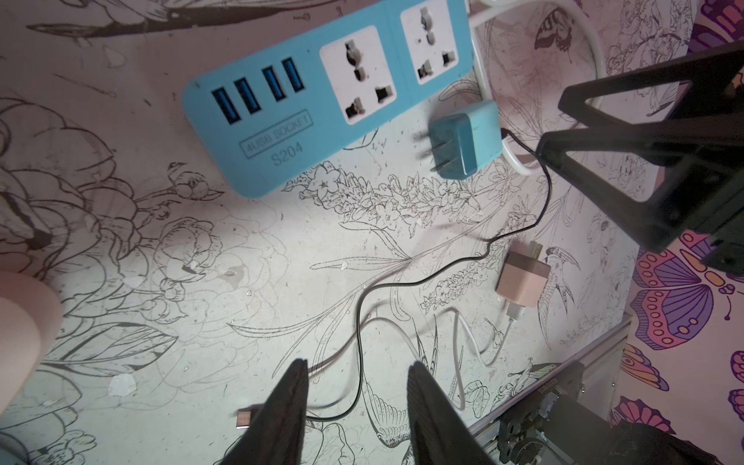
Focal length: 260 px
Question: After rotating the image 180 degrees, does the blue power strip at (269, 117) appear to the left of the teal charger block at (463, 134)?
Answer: No.

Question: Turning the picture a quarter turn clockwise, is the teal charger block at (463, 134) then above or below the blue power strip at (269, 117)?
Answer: Below.

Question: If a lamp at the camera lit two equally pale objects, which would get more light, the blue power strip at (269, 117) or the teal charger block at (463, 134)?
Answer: The blue power strip.

